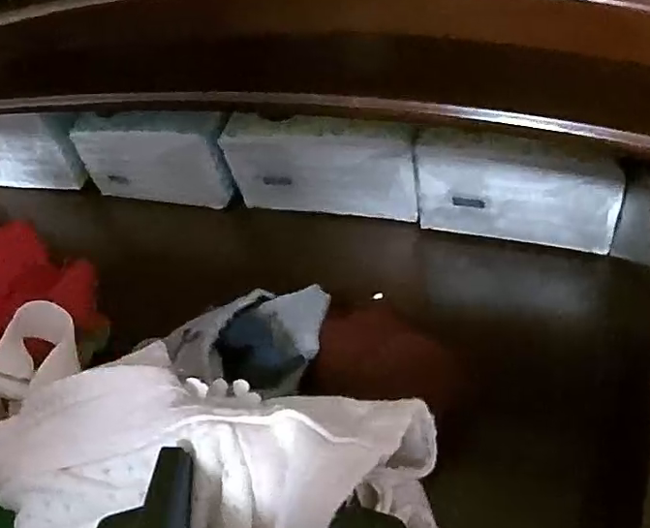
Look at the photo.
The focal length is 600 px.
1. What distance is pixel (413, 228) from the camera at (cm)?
approximately 28.3cm
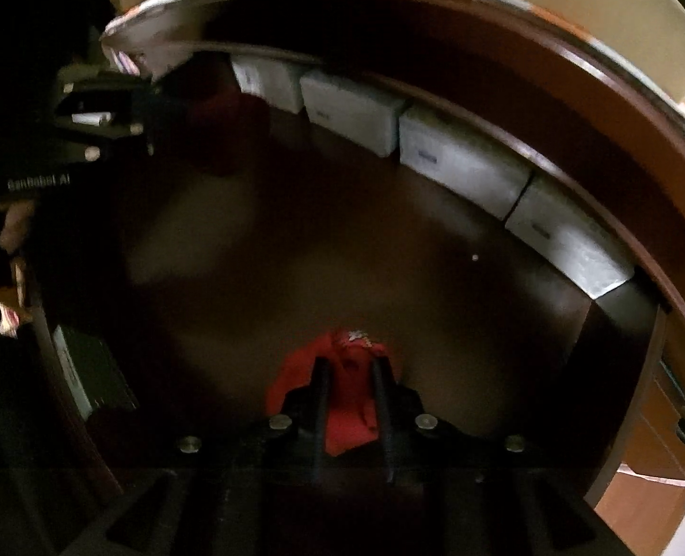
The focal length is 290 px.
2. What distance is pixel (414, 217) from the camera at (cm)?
approximately 21.0cm
